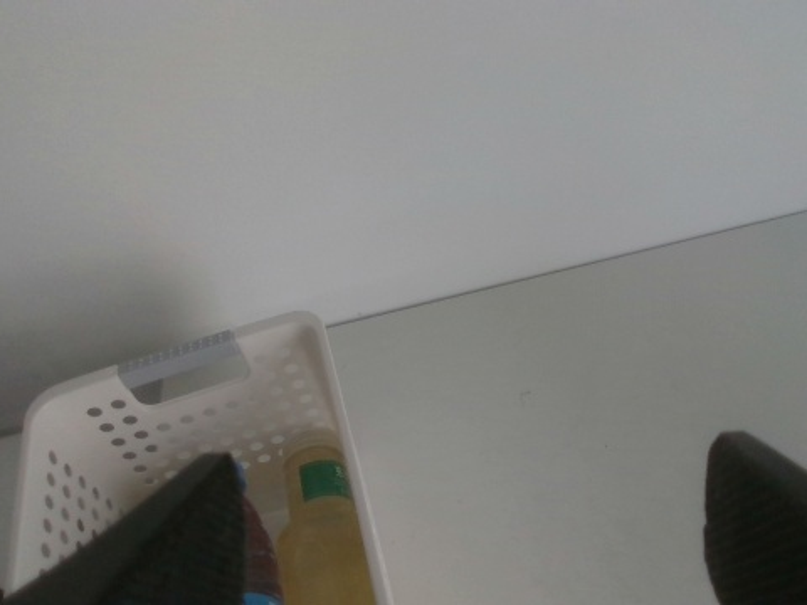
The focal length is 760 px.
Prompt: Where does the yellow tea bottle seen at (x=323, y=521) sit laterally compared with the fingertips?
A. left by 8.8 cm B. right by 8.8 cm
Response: A. left by 8.8 cm

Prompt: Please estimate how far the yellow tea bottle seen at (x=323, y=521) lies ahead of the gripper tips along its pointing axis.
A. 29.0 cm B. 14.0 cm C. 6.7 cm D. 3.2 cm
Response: A. 29.0 cm

